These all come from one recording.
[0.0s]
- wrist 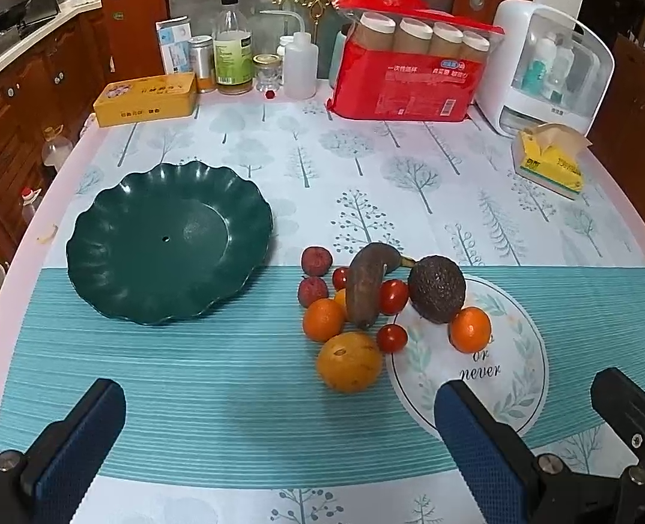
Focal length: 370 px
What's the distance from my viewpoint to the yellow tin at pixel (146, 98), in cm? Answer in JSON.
{"result_cm": 53.8}
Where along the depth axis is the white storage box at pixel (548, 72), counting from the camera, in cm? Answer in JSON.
{"result_cm": 59.1}
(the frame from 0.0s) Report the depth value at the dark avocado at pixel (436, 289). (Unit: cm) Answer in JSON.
{"result_cm": 34.0}
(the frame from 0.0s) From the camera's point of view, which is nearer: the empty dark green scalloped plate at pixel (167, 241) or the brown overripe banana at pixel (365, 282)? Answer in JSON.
{"result": "brown overripe banana"}
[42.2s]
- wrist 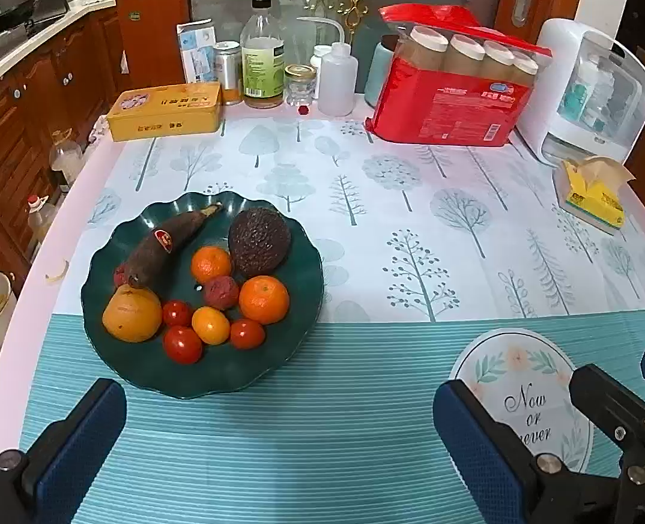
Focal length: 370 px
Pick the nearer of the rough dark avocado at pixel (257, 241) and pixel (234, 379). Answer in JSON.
{"result": "pixel (234, 379)"}
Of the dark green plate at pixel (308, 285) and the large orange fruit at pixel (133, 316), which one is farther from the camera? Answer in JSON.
{"result": "dark green plate"}
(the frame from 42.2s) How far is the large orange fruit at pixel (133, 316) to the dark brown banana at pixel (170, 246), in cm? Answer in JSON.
{"result_cm": 8.8}
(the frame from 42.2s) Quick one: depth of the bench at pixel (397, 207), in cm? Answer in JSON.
{"result_cm": 46.9}
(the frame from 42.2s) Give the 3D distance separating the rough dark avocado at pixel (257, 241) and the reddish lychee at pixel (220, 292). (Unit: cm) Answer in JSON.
{"result_cm": 5.8}
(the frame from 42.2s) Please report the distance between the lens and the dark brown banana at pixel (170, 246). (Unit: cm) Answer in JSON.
{"result_cm": 34.1}
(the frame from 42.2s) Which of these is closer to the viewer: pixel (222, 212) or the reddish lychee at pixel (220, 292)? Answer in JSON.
{"result": "reddish lychee at pixel (220, 292)"}
